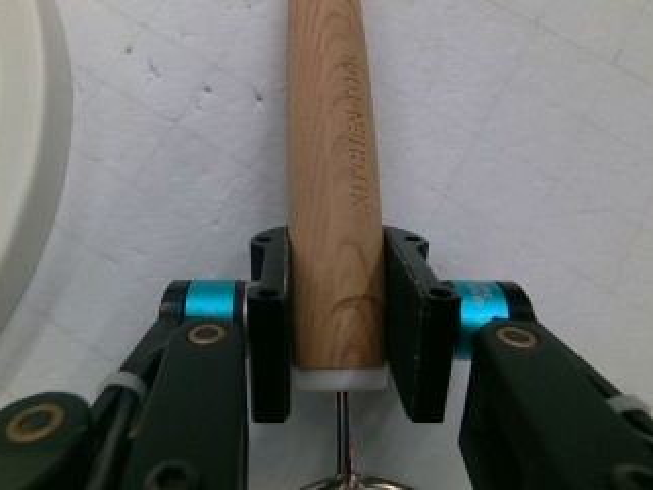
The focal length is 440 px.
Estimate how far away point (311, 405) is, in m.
0.106
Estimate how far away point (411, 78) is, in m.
0.122
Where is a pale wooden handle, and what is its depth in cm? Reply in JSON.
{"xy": [335, 209], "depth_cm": 8.4}
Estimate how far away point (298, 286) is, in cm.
8.3
